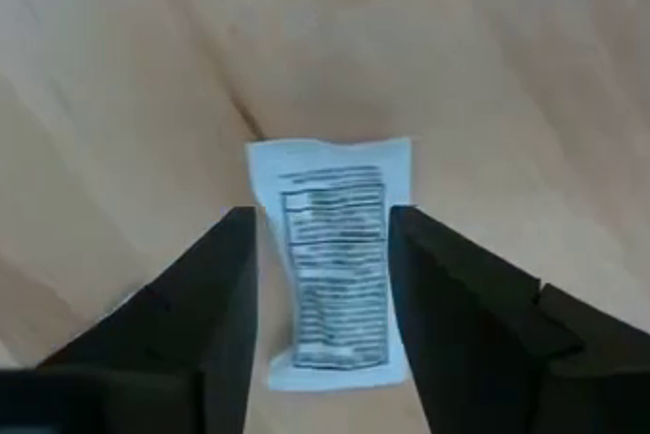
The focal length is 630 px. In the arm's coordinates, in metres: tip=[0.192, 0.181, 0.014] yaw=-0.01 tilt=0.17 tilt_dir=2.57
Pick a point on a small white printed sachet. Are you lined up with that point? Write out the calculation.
Small white printed sachet: pixel (331, 259)
Spot straight below the gripper: (346, 196)
Gap right in the picture ≈ -0.003 m
Gap up in the picture ≈ -0.014 m
Picture right, in the arm's axes = (cos(yaw), sin(yaw)) = (cos(-0.01), sin(-0.01)) = (1.000, -0.010)
Picture up, in the arm's axes = (-sin(yaw), cos(yaw)) = (0.010, 1.000)
Move = gap right × picture right + gap up × picture up = -0.003 × (1.000, -0.010) + (-0.014) × (0.010, 1.000) = (-0.003, -0.014) m
New position = tip + move = (0.192, 0.181) + (-0.003, -0.014) = (0.189, 0.167) m
Length of the move = √((-0.003)² + (-0.014)²) = 0.014 m
Lined up (within 0.02 m)? 0.014 < 0.02, so yes
